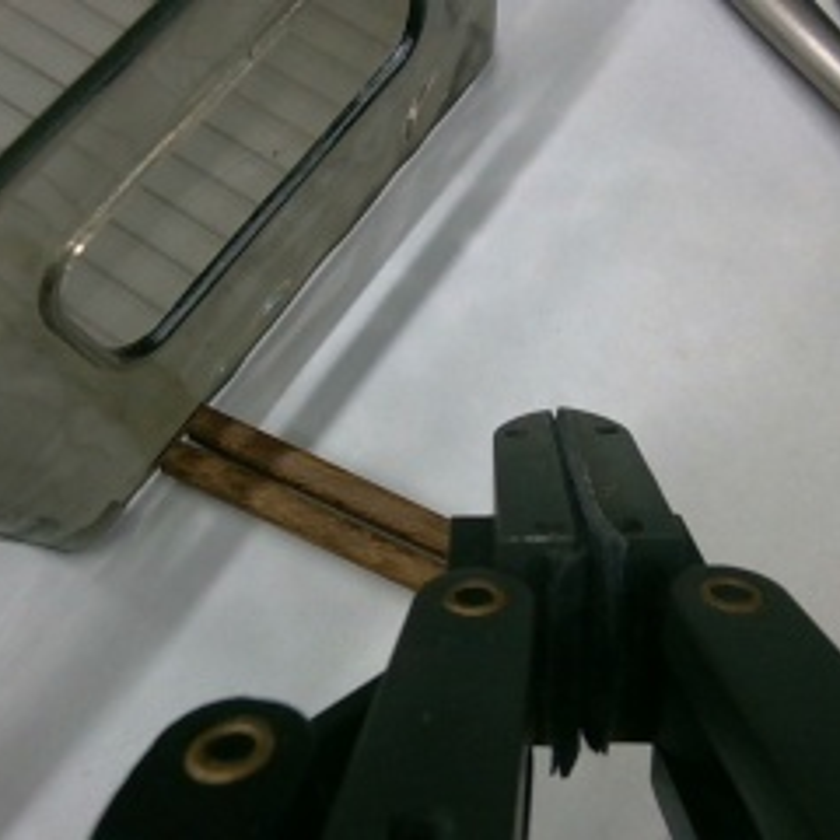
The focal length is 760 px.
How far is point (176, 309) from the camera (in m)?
0.124
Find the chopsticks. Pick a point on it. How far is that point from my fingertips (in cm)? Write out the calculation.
Where the fingertips would meet: at (557, 470), depth ≈ 11.4 cm
Chopsticks: at (316, 502), depth ≈ 14.6 cm
Forward = object depth − fingertip depth = 14.6 − 11.4 = 3.2 cm
Right of the fingertips ≈ -4.4 cm
Down from the fingertips ≈ 0.8 cm
Total distance = √(forward² + right² + down²) = √(3.2² + (-4.4)² + 0.8²) = 5.5 cm
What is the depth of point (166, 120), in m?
0.097
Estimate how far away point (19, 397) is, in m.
0.103
